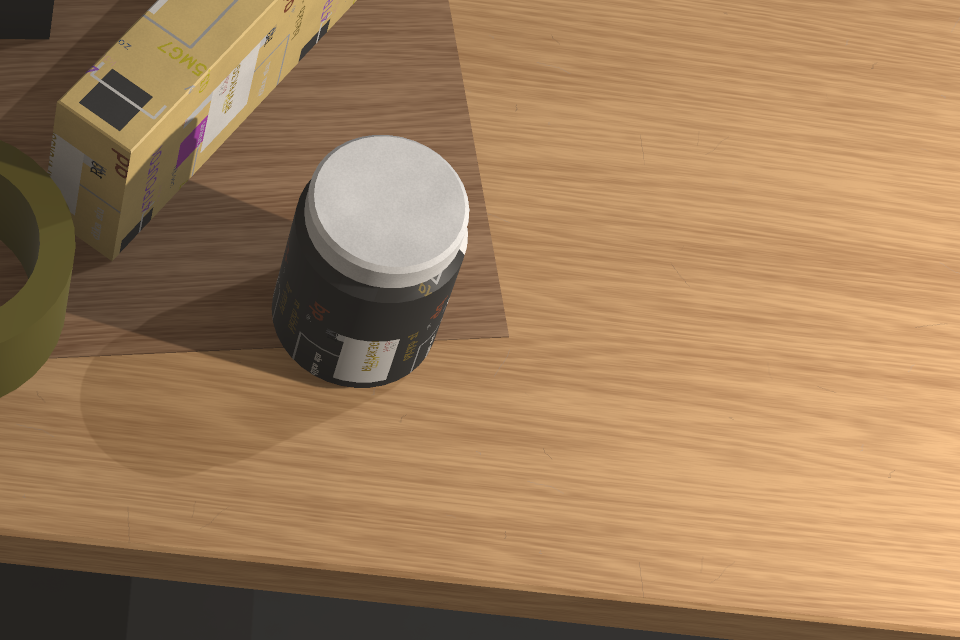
What's the z-distance of the jar at (371, 261) from the camera?
Options: 86 centimeters | 60 centimeters | 124 centimeters | 179 centimeters
124 centimeters
What's the z-distance of point (669, 417) from the camera?
Options: 94 centimeters | 134 centimeters
134 centimeters
What's the z-distance of point (411, 274) from the camera?
Options: 124 centimeters | 75 centimeters
124 centimeters
What's the z-distance of point (857, 469) from the camera?
Options: 198 centimeters | 92 centimeters | 135 centimeters
135 centimeters
What's the z-distance of point (484, 29) from the camera?
Options: 67 centimeters | 142 centimeters
142 centimeters
What's the z-distance of point (530, 190) from the camera?
Options: 15 centimeters | 31 centimeters | 139 centimeters | 66 centimeters
139 centimeters
